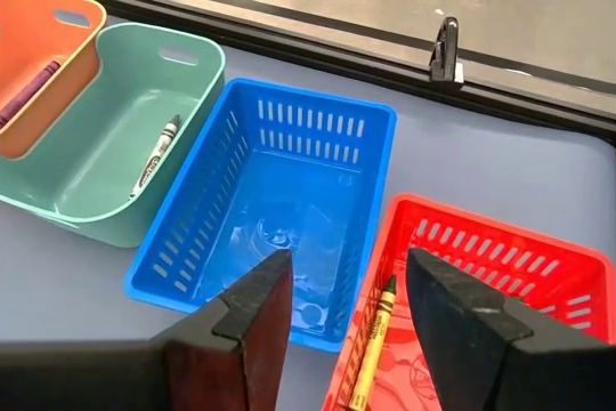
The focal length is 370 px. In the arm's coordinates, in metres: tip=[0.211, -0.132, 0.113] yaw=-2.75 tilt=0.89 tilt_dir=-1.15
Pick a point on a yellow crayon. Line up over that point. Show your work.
Yellow crayon: pixel (363, 383)
Spot straight below the gripper: (346, 321)
Error right in the image: about 0.010 m
Error up in the image: about -0.021 m
Image right, in the arm's axes = (cos(yaw), sin(yaw)) = (cos(-2.75), sin(-2.75)) = (-0.924, -0.382)
Image up, in the arm's axes = (-sin(yaw), cos(yaw)) = (0.382, -0.924)
Move = error right * image right + error up * image up = 0.010 * (-0.924, -0.382) + (-0.021) * (0.382, -0.924) = (-0.017, 0.016) m
Goal = tip + move = (0.211, -0.132) + (-0.017, 0.016) = (0.194, -0.116) m
Distance to move = sqrt((-0.017)^2 + 0.016^2) = 0.023 m
Lined up to begin with (within 0.02 m)? 0.023 >= 0.02, so no
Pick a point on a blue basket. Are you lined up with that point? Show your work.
Blue basket: pixel (277, 187)
Spot straight below the gripper: (346, 321)
Error right in the image: about -0.045 m
Error up in the image: about 0.106 m
Image right, in the arm's axes = (cos(yaw), sin(yaw)) = (cos(-2.75), sin(-2.75)) = (-0.924, -0.382)
Image up, in the arm's axes = (-sin(yaw), cos(yaw)) = (0.382, -0.924)
Move = error right * image right + error up * image up = -0.045 * (-0.924, -0.382) + 0.106 * (0.382, -0.924) = (0.082, -0.081) m
Goal = tip + move = (0.211, -0.132) + (0.082, -0.081) = (0.293, -0.213) m
Distance to move = sqrt(0.082^2 + (-0.081)^2) = 0.115 m
Lined up (within 0.02 m)? 0.115 >= 0.02, so no
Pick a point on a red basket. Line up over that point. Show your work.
Red basket: pixel (541, 268)
Spot straight below the gripper: (346, 321)
Error right in the image: about 0.108 m
Error up in the image: about 0.033 m
Image right, in the arm's axes = (cos(yaw), sin(yaw)) = (cos(-2.75), sin(-2.75)) = (-0.924, -0.382)
Image up, in the arm's axes = (-sin(yaw), cos(yaw)) = (0.382, -0.924)
Move = error right * image right + error up * image up = 0.108 * (-0.924, -0.382) + 0.033 * (0.382, -0.924) = (-0.087, -0.072) m
Goal = tip + move = (0.211, -0.132) + (-0.087, -0.072) = (0.124, -0.204) m
Distance to move = sqrt((-0.087)^2 + (-0.072)^2) = 0.113 m
Lined up to begin with (within 0.02 m)? 0.113 >= 0.02, so no
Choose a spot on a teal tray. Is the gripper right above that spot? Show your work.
Teal tray: pixel (157, 80)
Spot straight below the gripper: (346, 321)
Error right in the image: about -0.145 m
Error up in the image: about 0.196 m
Image right, in the arm's axes = (cos(yaw), sin(yaw)) = (cos(-2.75), sin(-2.75)) = (-0.924, -0.382)
Image up, in the arm's axes = (-sin(yaw), cos(yaw)) = (0.382, -0.924)
Move = error right * image right + error up * image up = -0.145 * (-0.924, -0.382) + 0.196 * (0.382, -0.924) = (0.209, -0.126) m
Goal = tip + move = (0.211, -0.132) + (0.209, -0.126) = (0.420, -0.258) m
Distance to move = sqrt(0.209^2 + (-0.126)^2) = 0.244 m
Lined up (within 0.02 m)? 0.244 >= 0.02, so no
